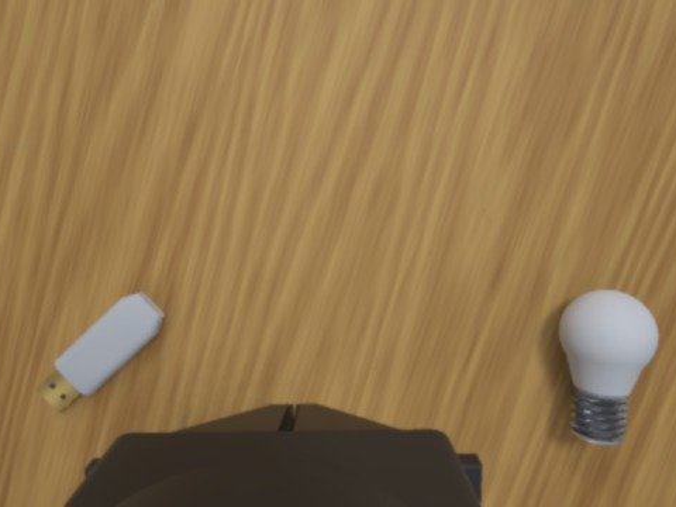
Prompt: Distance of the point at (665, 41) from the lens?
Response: Approximately 18.1 cm.

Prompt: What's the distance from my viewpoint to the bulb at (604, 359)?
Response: Approximately 16.7 cm.

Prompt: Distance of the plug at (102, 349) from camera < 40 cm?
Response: Yes.

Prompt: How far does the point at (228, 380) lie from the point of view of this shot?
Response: Approximately 19.3 cm.

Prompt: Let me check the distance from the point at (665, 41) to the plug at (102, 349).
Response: Approximately 21.9 cm.

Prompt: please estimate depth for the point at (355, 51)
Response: Approximately 17.9 cm.

